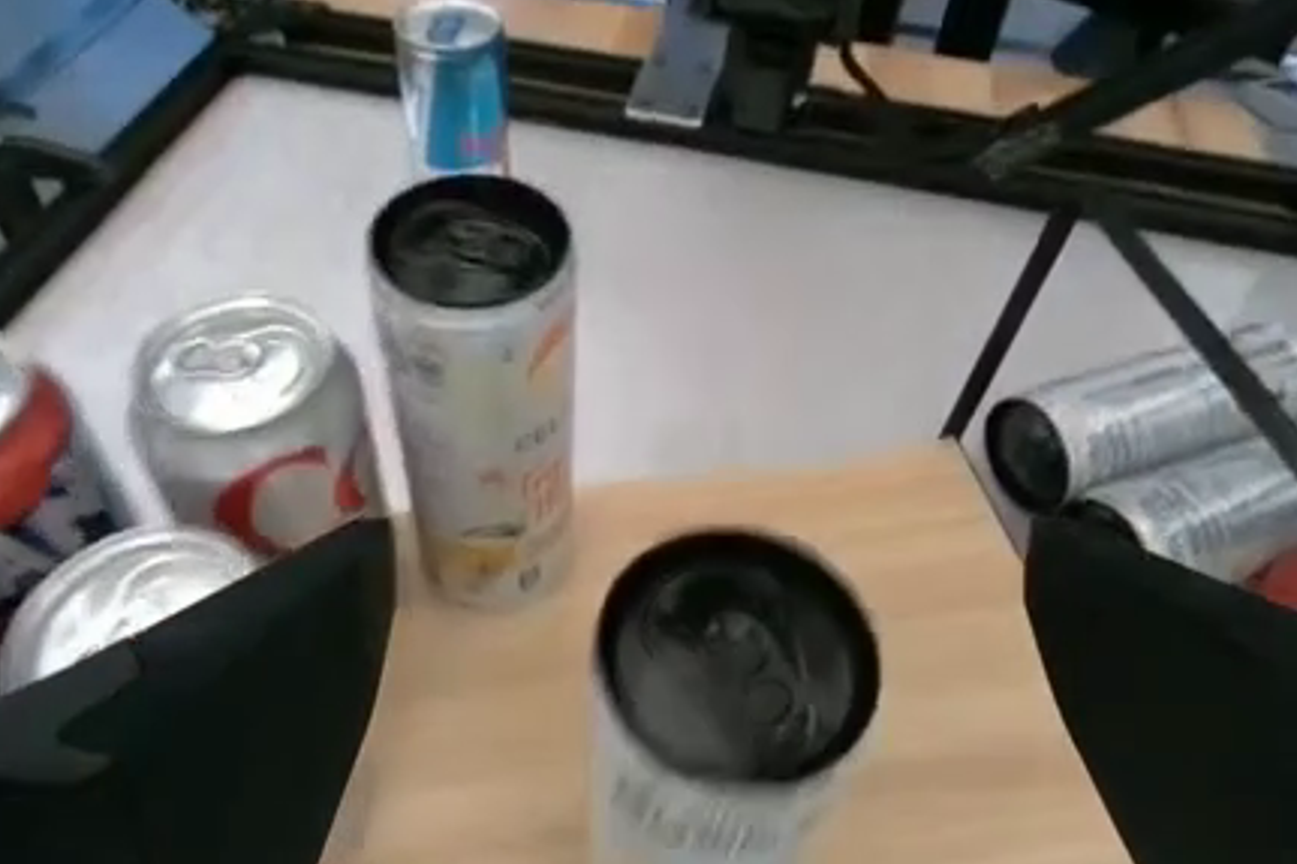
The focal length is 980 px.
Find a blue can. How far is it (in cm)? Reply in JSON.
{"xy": [446, 82], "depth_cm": 46.8}
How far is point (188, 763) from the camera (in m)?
0.066
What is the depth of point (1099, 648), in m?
0.092
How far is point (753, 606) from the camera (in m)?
0.188
